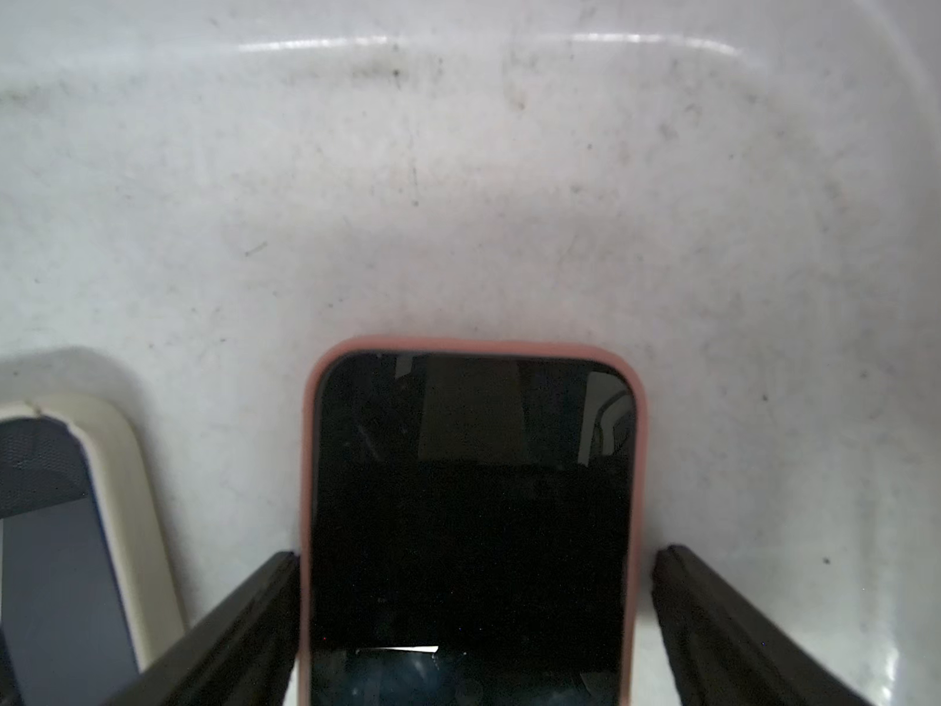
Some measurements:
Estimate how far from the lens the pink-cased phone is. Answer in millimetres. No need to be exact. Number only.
82

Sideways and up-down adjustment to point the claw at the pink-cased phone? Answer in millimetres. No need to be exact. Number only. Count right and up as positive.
-1, 51

